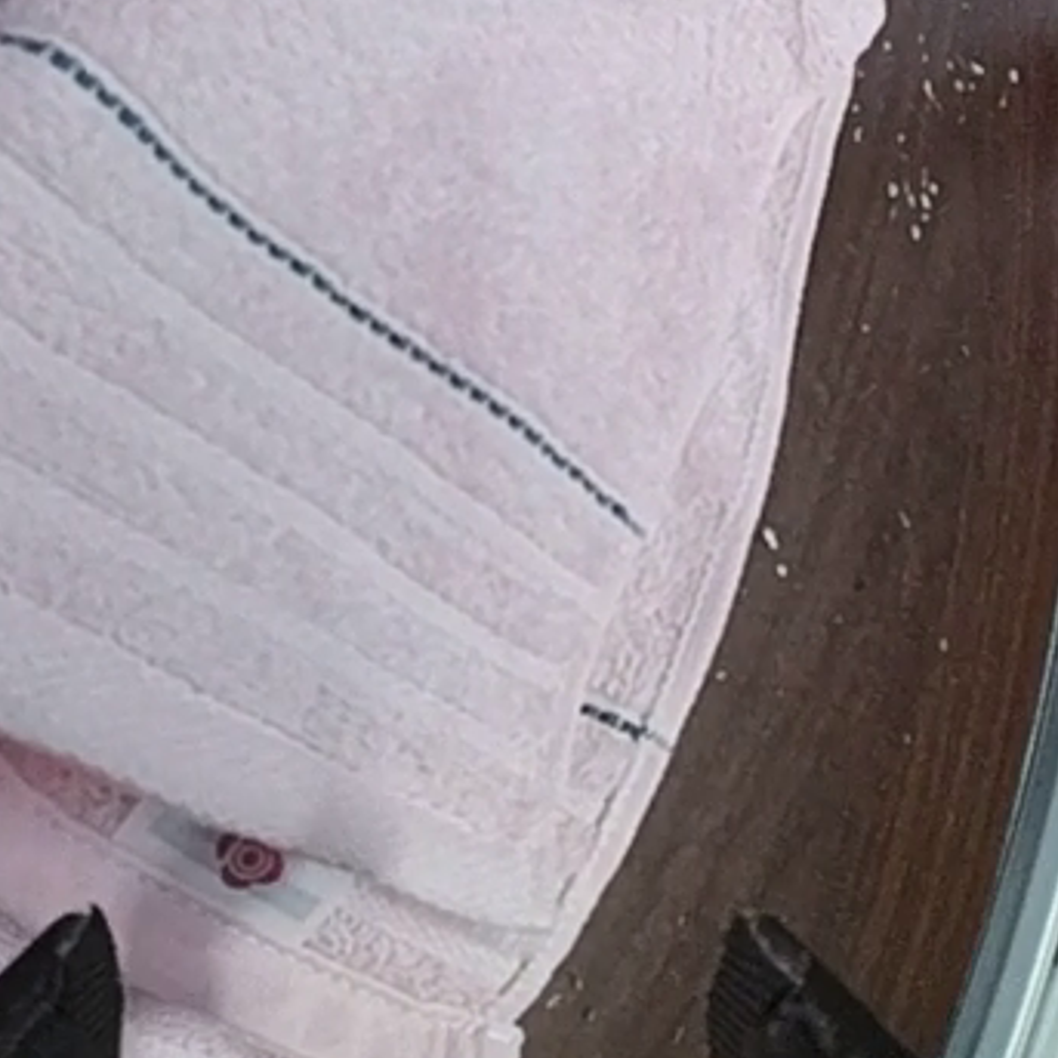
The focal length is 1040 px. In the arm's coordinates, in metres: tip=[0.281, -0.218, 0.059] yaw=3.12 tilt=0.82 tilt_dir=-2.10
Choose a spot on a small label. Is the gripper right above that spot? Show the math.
Small label: pixel (279, 892)
Spot straight below the gripper: (272, 905)
Gap right in the picture ≈ 0.001 m
Gap up in the picture ≈ 0.001 m
Picture right, in the arm's axes = (cos(yaw), sin(yaw)) = (cos(3.12), sin(3.12)) = (-1.000, 0.022)
Picture up, in the arm's axes = (-sin(yaw), cos(yaw)) = (-0.022, -1.000)
Move = gap right × picture right + gap up × picture up = 0.001 × (-1.000, 0.022) + 0.001 × (-0.022, -1.000) = (-0.001, -0.001) m
Goal = tip + move = (0.281, -0.218) + (-0.001, -0.001) = (0.280, -0.219) m
Distance to move = √((-0.001)² + (-0.001)²) = 0.001 m
Lined up (within 0.02 m)? 0.001 < 0.02, so yes
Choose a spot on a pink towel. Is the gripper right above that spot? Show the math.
Pink towel: pixel (177, 491)
Spot straight below the gripper: (272, 905)
Gap right in the picture ≈ -0.019 m
Gap up in the picture ≈ 0.052 m
Picture right, in the arm's axes = (cos(yaw), sin(yaw)) = (cos(3.12), sin(3.12)) = (-1.000, 0.022)
Picture up, in the arm's axes = (-sin(yaw), cos(yaw)) = (-0.022, -1.000)
Move = gap right × picture right + gap up × picture up = -0.019 × (-1.000, 0.022) + 0.052 × (-0.022, -1.000) = (0.018, -0.052) m
Goal = tip + move = (0.281, -0.218) + (0.018, -0.052) = (0.299, -0.270) m
Distance to move = √(0.018² + (-0.052)²) = 0.055 m
Lined up (within 0.02 m)? 0.055 ≥ 0.02, so no
